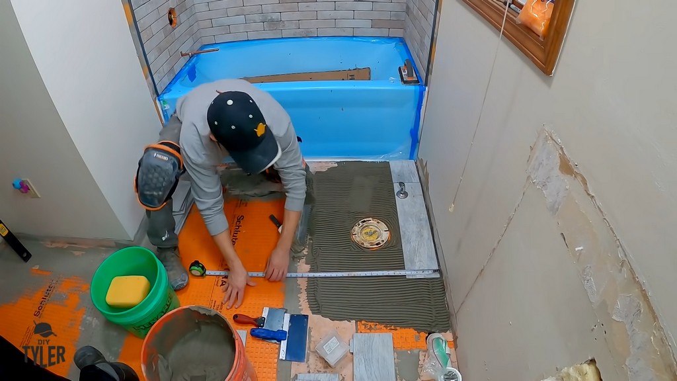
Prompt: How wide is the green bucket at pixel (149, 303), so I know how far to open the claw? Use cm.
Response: Approx. 30.0 centimeters

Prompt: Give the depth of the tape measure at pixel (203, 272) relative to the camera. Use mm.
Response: Approx. 1951 millimeters

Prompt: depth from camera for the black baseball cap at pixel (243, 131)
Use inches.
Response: Approx. 54.1 inches

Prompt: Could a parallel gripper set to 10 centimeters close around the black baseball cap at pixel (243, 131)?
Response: No

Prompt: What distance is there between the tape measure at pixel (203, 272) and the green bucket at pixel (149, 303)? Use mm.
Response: Approx. 370 millimeters

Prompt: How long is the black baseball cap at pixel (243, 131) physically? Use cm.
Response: Approx. 27.4 centimeters

